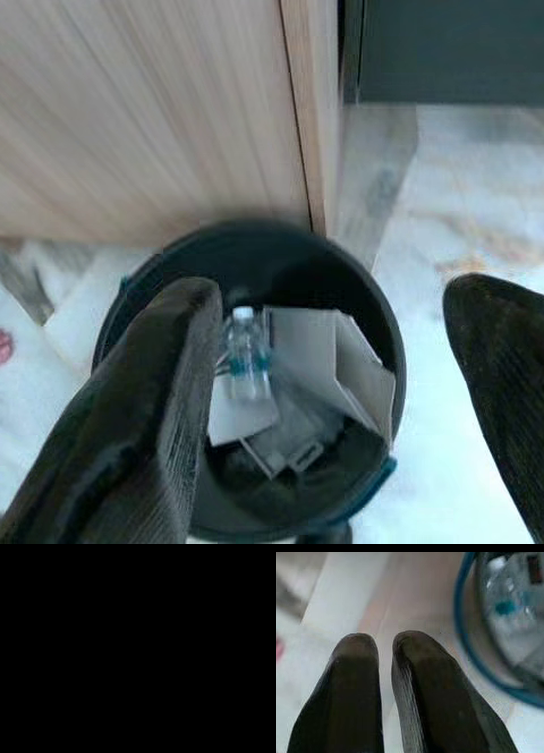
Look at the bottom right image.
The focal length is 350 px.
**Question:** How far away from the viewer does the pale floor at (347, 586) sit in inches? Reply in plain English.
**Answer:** I'd say 26.3 in.

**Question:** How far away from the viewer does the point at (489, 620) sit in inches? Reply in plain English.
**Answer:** I'd say 15.3 in.

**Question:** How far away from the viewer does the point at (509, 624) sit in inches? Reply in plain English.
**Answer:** I'd say 23.8 in.

